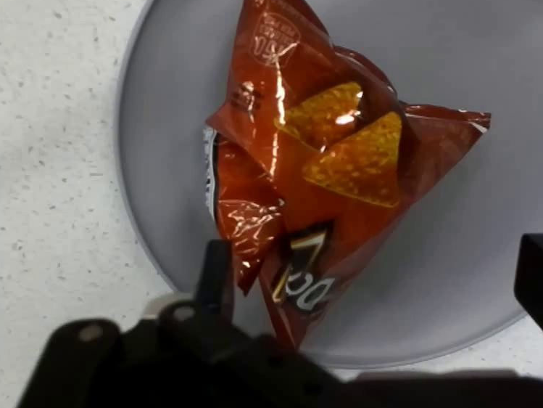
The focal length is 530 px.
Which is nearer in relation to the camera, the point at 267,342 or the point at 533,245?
the point at 267,342

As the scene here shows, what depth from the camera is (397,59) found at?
254 mm

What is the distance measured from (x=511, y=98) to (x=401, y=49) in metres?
0.063

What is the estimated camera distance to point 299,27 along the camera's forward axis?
204mm

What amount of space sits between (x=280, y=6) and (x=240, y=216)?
0.085 metres

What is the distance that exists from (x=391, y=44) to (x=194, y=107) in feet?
0.325

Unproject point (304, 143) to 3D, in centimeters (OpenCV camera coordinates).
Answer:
(1.3, -2.4, 20.6)

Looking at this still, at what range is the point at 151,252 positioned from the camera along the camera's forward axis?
0.276 m

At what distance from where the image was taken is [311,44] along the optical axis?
0.671ft

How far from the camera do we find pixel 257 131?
20.3 centimetres

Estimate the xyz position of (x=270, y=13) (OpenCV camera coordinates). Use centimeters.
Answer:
(-0.1, -7.3, 20.3)

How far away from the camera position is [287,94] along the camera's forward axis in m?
0.202

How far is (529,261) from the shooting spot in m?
0.152

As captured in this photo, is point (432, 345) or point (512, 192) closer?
point (512, 192)

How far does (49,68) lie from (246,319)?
16.8 cm

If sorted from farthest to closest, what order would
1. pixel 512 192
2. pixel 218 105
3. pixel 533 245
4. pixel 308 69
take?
pixel 512 192 → pixel 218 105 → pixel 308 69 → pixel 533 245

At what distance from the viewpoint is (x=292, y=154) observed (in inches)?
8.07
